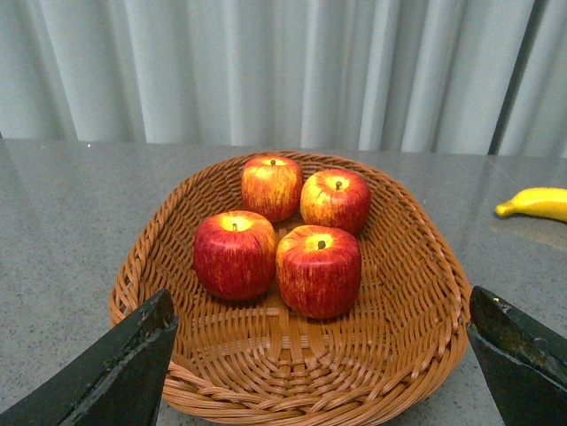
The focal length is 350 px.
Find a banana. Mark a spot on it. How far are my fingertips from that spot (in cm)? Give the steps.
Where the fingertips would meet: at (314, 292), depth ≈ 10.2 cm
Banana: at (534, 201), depth ≈ 43.6 cm
Ahead = object depth - fingertip depth = 43.6 - 10.2 = 33.4 cm
Right of the fingertips ≈ 30.4 cm
Down from the fingertips ≈ -4.2 cm
Distance = sqrt(ahead^2 + right^2 + down^2) = sqrt(33.4^2 + 30.4^2 + (-4.2)^2) = 45.4 cm
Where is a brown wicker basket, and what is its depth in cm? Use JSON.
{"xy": [252, 363], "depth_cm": 24.3}
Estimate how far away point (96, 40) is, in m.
0.611
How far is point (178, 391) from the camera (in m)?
0.166
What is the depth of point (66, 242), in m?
0.384
